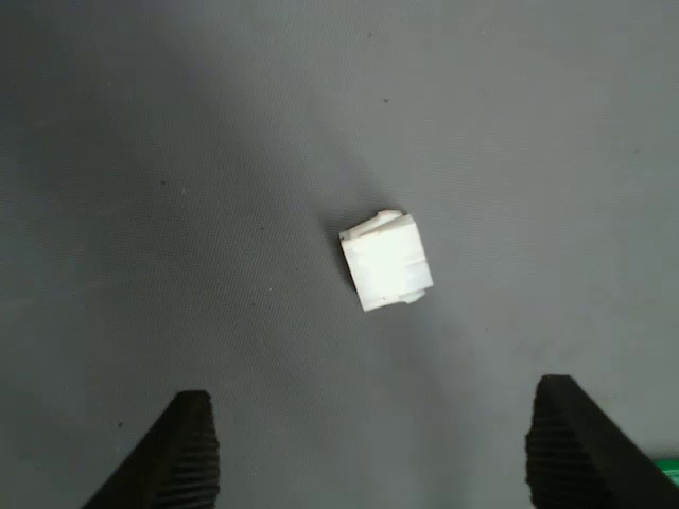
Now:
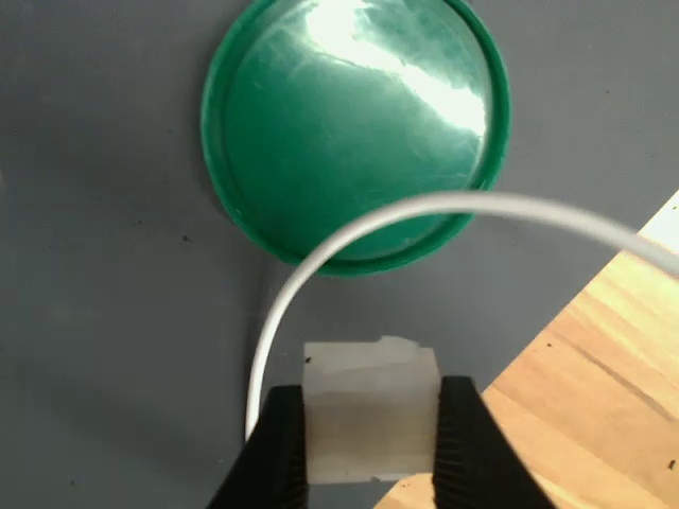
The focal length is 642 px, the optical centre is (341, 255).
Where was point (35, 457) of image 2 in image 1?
out of view
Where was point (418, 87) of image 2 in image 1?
out of view
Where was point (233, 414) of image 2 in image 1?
out of view
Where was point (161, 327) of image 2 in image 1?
out of view
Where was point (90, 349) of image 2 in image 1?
out of view
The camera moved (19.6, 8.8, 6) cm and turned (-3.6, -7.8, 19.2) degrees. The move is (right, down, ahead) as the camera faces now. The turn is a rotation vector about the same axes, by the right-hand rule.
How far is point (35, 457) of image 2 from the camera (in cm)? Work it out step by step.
Same point in image 1: out of view, so can't triangulate
Depth by eye ~ 20.4 cm
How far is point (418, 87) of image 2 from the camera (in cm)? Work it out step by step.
Same point in image 1: out of view, so can't triangulate
Depth by eye ~ 17.5 cm
